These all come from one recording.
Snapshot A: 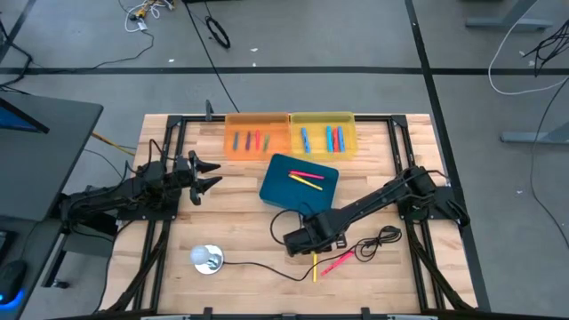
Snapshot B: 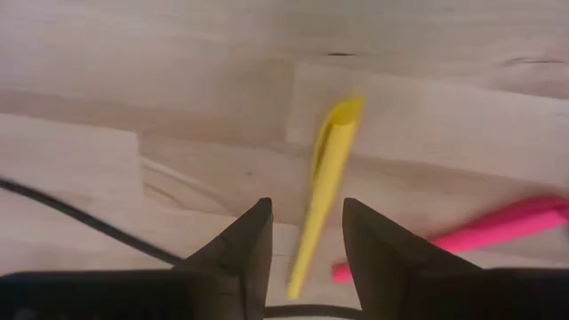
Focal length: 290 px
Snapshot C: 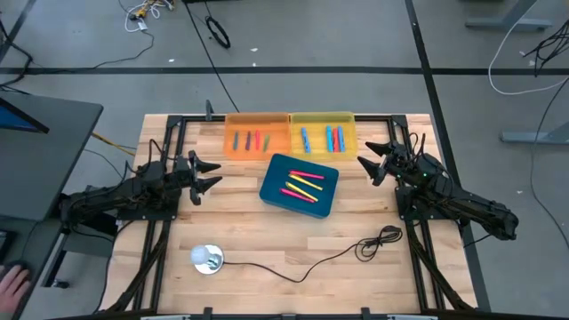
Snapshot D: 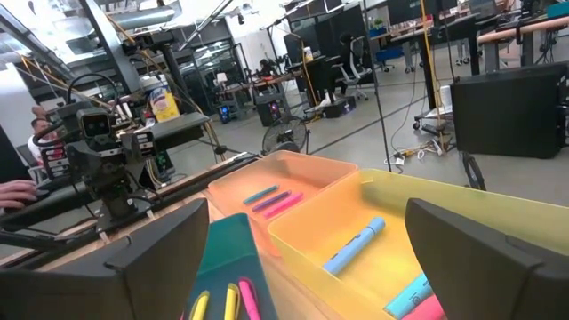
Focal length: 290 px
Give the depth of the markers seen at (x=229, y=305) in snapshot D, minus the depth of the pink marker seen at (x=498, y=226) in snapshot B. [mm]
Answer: 173 millimetres
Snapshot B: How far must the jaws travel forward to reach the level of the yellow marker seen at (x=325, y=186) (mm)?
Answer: 38 millimetres
